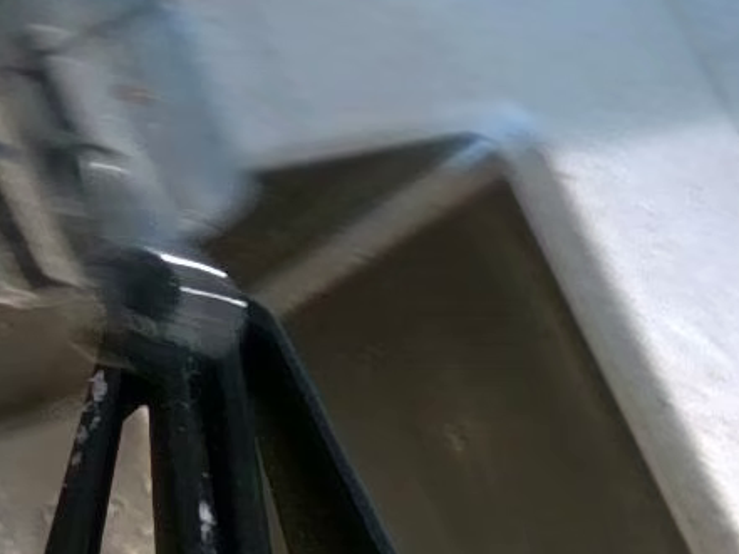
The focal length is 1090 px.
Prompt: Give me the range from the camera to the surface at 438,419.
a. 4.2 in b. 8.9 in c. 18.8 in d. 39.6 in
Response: c.

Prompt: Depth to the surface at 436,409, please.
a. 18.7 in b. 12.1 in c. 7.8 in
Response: a.

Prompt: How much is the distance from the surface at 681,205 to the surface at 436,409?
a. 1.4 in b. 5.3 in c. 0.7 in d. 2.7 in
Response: b.

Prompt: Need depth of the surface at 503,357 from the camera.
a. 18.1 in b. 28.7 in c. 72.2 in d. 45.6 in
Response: a.

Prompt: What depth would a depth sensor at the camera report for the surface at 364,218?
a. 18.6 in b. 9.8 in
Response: a.

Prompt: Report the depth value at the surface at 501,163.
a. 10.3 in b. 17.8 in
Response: b.

